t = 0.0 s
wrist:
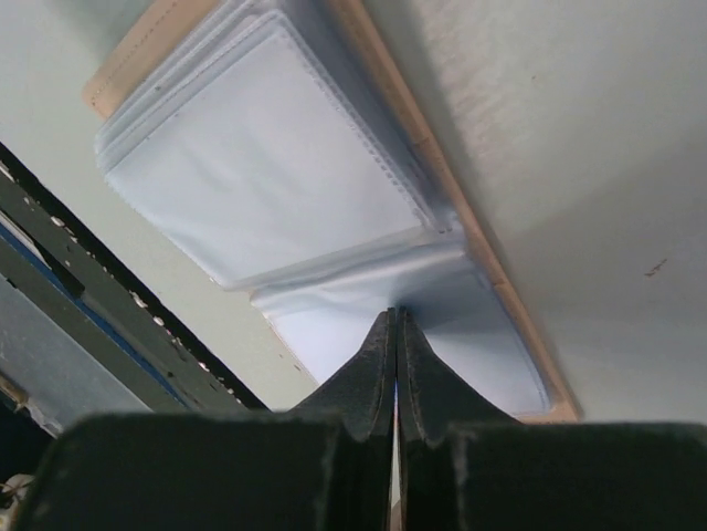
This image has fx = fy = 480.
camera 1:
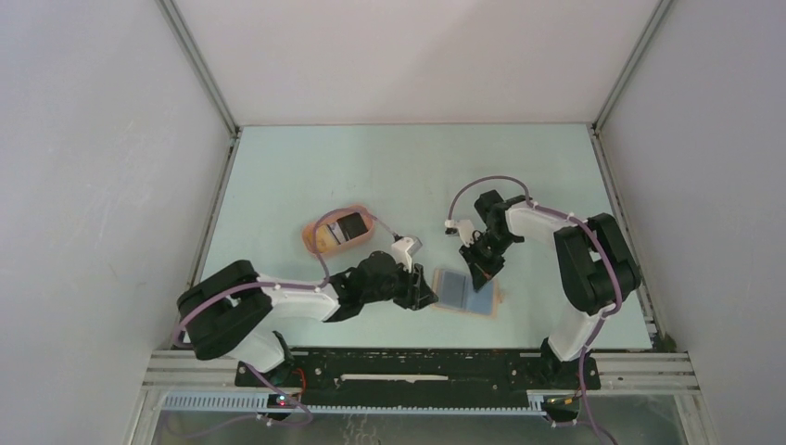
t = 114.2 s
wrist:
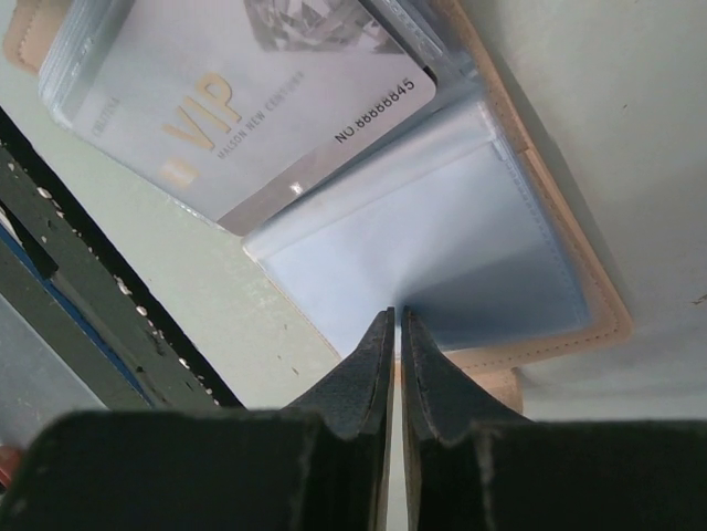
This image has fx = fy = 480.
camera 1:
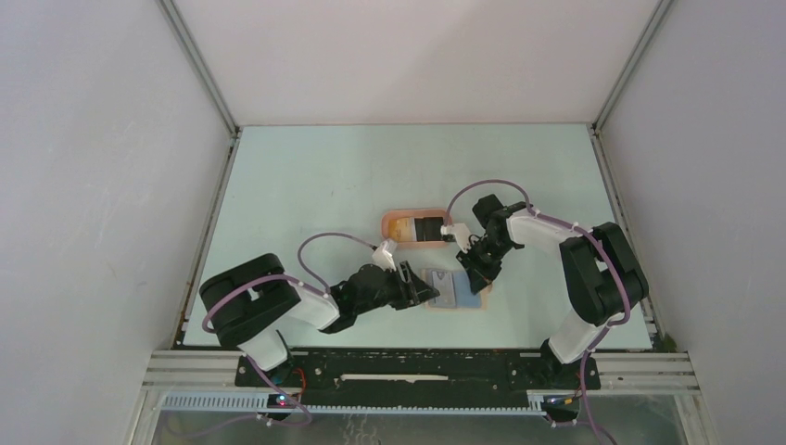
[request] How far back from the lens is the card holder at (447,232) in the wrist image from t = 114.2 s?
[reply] Close to 12.2 cm.
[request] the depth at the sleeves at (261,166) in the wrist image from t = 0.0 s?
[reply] About 12.0 cm.
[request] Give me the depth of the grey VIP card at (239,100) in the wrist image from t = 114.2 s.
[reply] It's about 11.1 cm away.
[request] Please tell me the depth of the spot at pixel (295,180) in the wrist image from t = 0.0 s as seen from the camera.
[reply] The camera is 11.9 cm from the spot at pixel (295,180) in the wrist image from t = 0.0 s.
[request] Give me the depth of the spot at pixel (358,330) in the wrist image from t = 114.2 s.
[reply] 16.1 cm, roughly.
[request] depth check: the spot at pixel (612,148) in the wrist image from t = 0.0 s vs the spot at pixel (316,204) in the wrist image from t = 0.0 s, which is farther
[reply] The spot at pixel (316,204) in the wrist image from t = 0.0 s is deeper.
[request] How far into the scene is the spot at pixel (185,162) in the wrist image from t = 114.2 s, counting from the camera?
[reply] 13.0 cm from the camera.
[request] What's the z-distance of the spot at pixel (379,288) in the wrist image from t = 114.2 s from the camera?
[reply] Approximately 14.5 cm.
